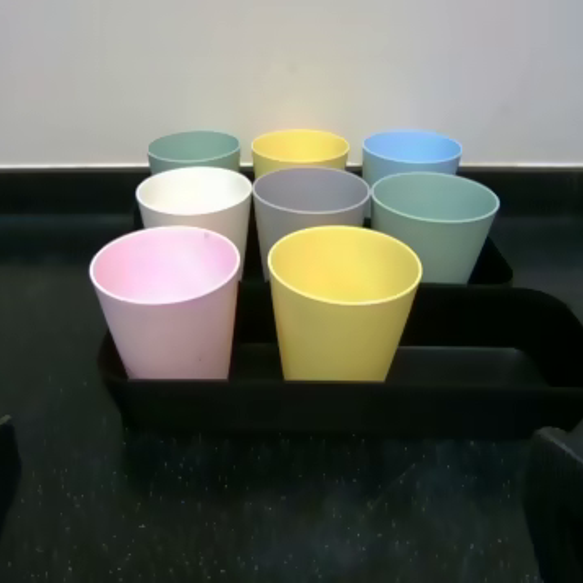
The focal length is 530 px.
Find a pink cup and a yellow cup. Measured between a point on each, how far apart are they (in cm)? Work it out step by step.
Pink cup: pixel (164, 271), depth ≈ 30.3 cm
Yellow cup: pixel (345, 270), depth ≈ 30.2 cm
Difference across the image ≈ 10.3 cm
Depth difference = 30.3 − 30.2 = 0.1 cm
Straight-line distance = √(difference across the image² + depth difference²) = √(10.3² + 0.1²) = 10.3 cm
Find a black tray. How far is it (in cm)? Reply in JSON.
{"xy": [502, 369], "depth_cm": 32.7}
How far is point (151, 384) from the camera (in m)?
0.264
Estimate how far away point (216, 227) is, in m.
0.330
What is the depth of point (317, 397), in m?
0.265
